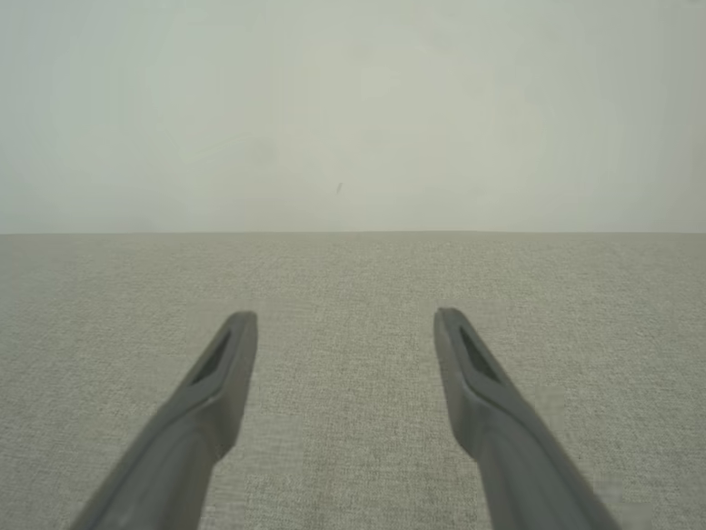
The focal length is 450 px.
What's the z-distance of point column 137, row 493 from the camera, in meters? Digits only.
0.06
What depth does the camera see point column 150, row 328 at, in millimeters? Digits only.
301
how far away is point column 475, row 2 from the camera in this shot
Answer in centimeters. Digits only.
52
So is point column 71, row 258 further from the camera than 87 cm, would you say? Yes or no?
No
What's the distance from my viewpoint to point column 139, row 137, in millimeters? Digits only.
635
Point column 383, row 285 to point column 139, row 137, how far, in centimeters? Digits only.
47
